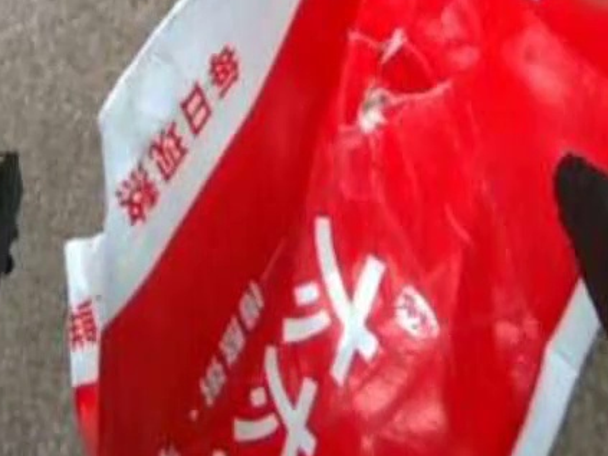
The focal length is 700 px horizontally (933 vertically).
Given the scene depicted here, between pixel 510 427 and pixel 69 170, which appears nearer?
pixel 510 427

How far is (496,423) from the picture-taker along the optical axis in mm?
145

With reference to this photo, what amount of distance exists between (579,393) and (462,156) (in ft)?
0.14

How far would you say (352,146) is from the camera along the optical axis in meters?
0.16

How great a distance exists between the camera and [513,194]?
0.15 meters

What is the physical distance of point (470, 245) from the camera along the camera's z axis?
0.495 ft

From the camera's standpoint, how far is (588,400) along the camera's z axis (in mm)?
153

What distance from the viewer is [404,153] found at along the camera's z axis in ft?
0.51

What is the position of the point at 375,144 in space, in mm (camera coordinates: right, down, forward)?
(15, -14, 156)

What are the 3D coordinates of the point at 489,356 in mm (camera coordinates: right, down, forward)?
(37, 19, 147)

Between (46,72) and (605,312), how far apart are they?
16.8 cm

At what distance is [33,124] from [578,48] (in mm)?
152

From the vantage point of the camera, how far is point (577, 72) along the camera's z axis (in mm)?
154

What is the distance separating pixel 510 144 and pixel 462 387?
0.131 feet

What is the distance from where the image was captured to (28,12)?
22.4 cm

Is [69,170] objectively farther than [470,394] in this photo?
Yes

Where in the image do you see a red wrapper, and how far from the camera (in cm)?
(375, 305), 15.0 cm
